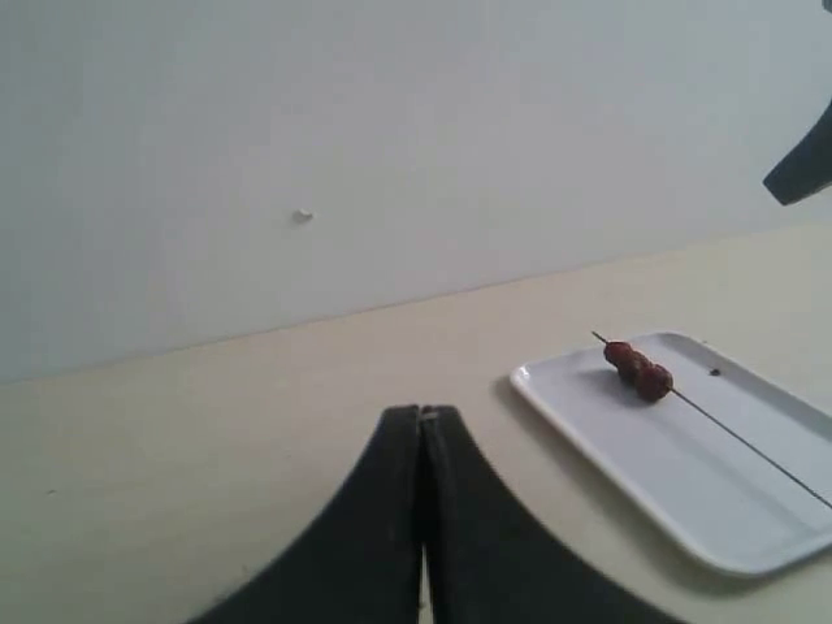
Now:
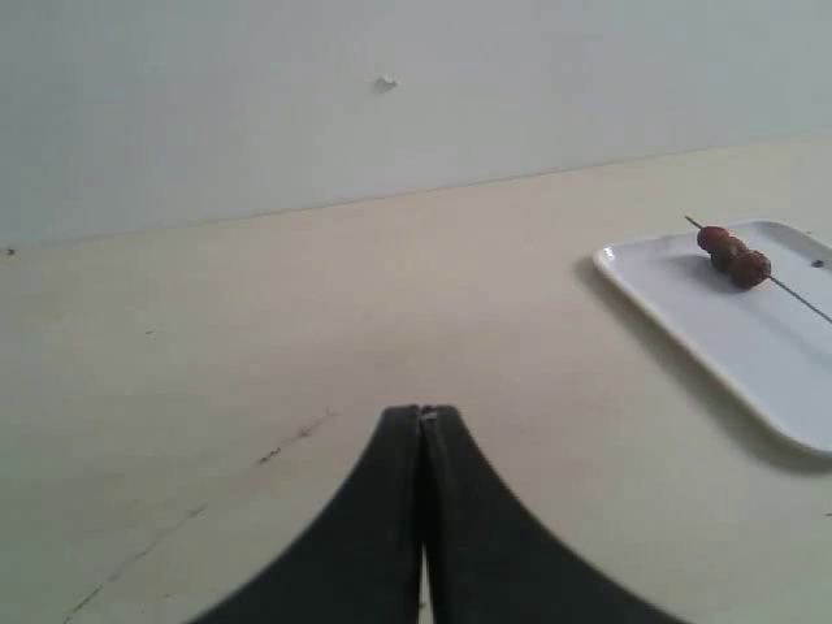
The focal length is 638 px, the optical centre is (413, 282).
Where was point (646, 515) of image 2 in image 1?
out of view
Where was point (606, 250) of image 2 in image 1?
[522, 369]
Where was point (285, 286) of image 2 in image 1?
[203, 425]
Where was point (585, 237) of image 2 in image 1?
[501, 357]
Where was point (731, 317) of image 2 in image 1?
[640, 433]
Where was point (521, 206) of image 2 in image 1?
[441, 325]
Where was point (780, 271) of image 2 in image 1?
[680, 383]
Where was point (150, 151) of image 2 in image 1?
[61, 290]
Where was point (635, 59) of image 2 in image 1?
[535, 185]
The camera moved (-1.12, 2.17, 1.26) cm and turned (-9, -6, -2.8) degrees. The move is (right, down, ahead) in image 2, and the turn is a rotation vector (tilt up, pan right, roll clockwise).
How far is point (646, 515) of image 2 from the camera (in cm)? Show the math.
In image 1: out of view, so can't triangulate
Estimated depth ~ 32.5 cm
